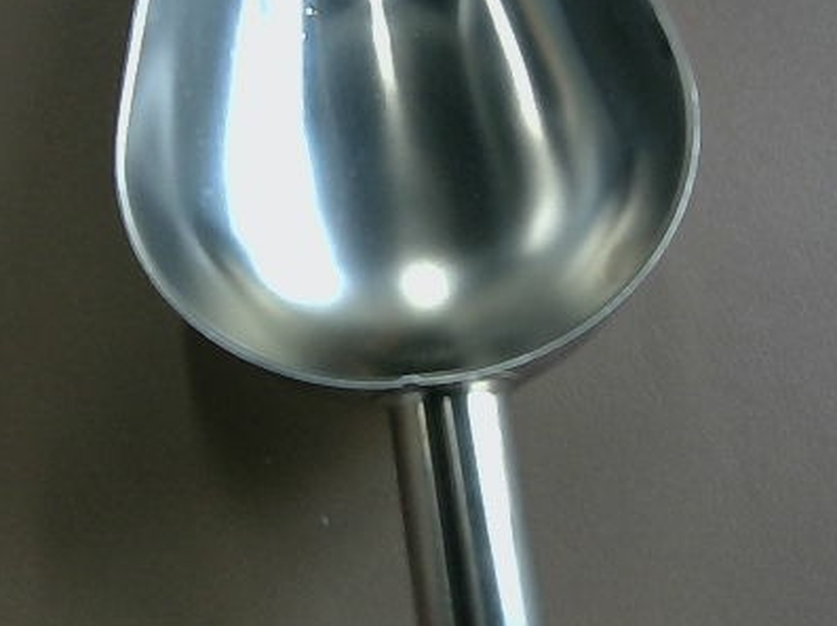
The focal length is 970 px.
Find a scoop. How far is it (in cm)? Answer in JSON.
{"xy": [410, 112], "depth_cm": 18.6}
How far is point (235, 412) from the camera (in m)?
0.19
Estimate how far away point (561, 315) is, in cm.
16.2
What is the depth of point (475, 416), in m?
0.15
